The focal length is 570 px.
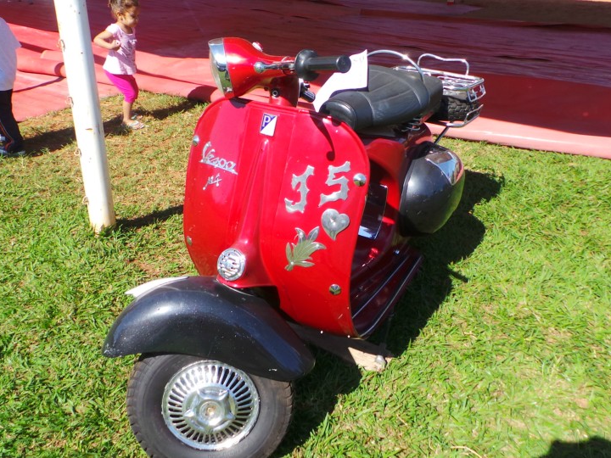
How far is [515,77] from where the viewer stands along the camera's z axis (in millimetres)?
4800

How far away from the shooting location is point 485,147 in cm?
417

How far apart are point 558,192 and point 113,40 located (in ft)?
11.2

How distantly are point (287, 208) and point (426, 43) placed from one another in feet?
17.2

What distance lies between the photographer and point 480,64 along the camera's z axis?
5.44 meters

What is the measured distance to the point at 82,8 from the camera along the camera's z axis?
2.76m

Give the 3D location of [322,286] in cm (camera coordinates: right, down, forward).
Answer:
(6, 20, 198)

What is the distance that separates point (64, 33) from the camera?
9.12ft

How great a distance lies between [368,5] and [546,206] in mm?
6853

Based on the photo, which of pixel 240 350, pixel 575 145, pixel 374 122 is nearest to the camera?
pixel 240 350

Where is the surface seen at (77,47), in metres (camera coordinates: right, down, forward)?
(-1.11, -0.88, 2.80)

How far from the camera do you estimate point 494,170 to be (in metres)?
3.84

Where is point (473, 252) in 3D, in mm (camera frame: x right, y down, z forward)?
(914, 127, 3091)

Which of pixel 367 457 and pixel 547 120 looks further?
pixel 547 120

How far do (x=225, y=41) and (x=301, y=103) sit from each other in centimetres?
273

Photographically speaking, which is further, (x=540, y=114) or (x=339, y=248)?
(x=540, y=114)

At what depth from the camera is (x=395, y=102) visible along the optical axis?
231cm

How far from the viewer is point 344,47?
6.35 metres

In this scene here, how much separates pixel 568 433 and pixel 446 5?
933 cm

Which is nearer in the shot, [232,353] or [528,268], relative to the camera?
[232,353]

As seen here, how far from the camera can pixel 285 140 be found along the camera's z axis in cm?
195

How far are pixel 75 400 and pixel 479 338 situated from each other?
5.55ft

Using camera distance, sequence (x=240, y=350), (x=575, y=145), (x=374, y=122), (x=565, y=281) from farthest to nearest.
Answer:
(x=575, y=145), (x=565, y=281), (x=374, y=122), (x=240, y=350)
